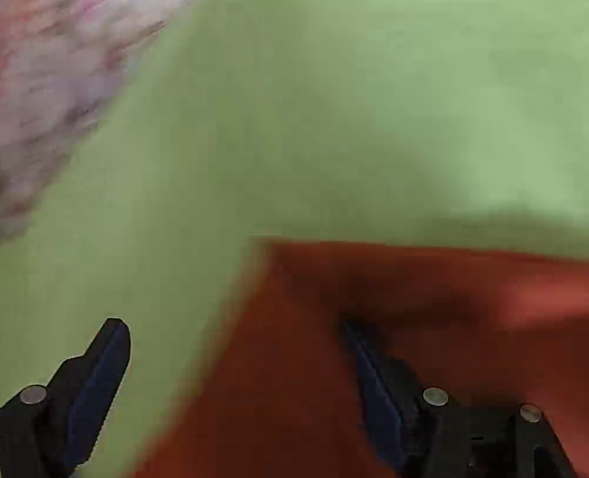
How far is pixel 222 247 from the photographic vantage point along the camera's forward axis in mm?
164

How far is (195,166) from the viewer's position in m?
0.195

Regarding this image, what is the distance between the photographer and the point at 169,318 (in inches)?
6.55

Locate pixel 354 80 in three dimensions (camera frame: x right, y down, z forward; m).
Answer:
(0.028, -0.069, 0.147)

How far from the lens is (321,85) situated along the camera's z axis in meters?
0.157

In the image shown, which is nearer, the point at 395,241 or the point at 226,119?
the point at 395,241

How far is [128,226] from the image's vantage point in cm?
21.5

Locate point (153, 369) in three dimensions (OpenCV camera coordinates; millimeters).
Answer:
(-67, 66, 159)

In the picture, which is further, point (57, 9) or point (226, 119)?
point (57, 9)

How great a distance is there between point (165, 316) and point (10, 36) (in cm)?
37.6

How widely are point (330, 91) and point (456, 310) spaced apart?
10.8 cm

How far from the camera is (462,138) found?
11.5 centimetres

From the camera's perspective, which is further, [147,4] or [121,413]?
[147,4]

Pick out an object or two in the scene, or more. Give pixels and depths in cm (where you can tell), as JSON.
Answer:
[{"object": "orange garment", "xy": [353, 430]}, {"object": "green blanket", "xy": [412, 78], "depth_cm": 13.0}]

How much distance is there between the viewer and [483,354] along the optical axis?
91mm

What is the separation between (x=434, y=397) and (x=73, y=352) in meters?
0.218

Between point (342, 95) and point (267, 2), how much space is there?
0.107m

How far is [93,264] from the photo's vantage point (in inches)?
8.70
